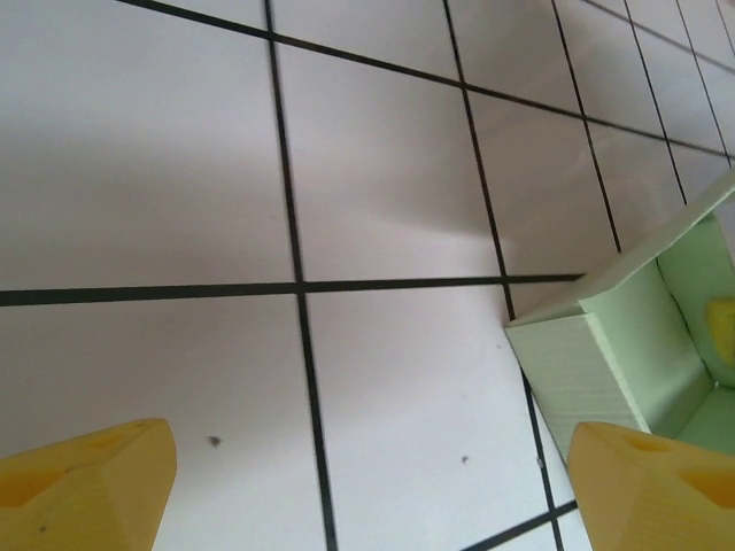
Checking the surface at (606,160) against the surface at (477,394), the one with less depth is the surface at (477,394).
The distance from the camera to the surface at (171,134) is 0.146 m.
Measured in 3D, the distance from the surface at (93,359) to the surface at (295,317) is 0.059 m.
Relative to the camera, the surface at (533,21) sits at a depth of 0.276 m.
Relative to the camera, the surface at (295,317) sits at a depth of 0.152 m.
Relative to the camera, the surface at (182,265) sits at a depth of 0.137 m.
